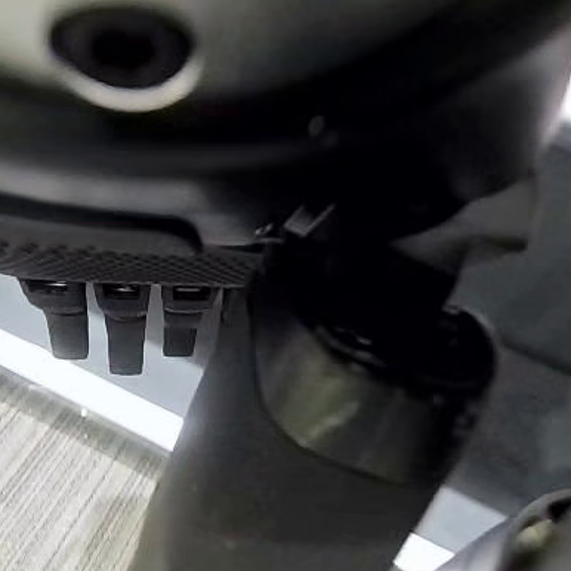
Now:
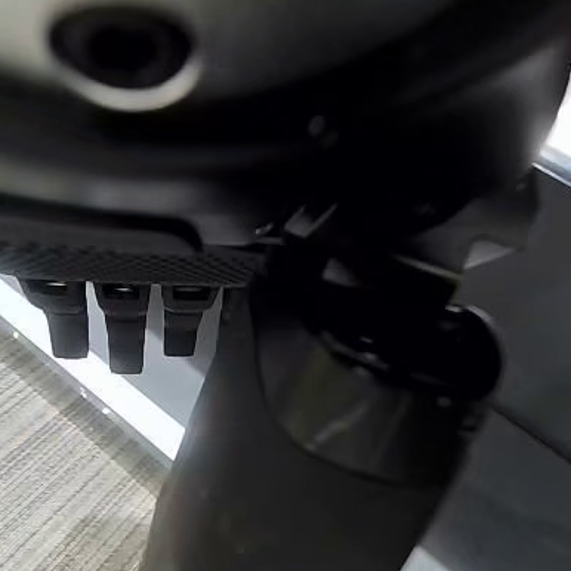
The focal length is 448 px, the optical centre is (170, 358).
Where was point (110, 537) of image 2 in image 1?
[130, 536]
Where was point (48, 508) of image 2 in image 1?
[62, 523]
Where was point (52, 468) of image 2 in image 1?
[57, 483]
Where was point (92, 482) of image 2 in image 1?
[100, 488]
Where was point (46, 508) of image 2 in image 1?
[61, 523]
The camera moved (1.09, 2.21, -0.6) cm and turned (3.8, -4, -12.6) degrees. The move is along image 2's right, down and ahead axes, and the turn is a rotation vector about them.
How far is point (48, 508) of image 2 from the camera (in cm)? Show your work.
Match in image 1: (62, 523)
Lens distortion: small
With the camera's turn undone = (62, 523) rotated by (-3.8, 4, 12.6) degrees = (55, 530)
Parallax in y = 530 - 508 = 22 px
Pixels from centre = 530 - 358 = 172 px
Depth = (focal length · move down - pixels from centre · move ahead) / parallax = (448 · 2.21 - 172 · (-0.6)) / 22 = (990.08 - (-103.2)) / 22 = 1093.28 / 22 = 49.7 cm
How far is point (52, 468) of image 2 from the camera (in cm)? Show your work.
Match in image 1: (57, 483)
Lens distortion: small
With the camera's turn undone = (57, 483) rotated by (-3.8, 4, 12.6) degrees = (60, 488)
Parallax in y = 488 - 468 = 20 px
Pixels from centre = 488 - 358 = 130 px
Depth = (focal length · move down - pixels from centre · move ahead) / parallax = (448 · 2.21 - 130 · (-0.6)) / 20 = (990.08 - (-78)) / 20 = 1068.08 / 20 = 53.4 cm
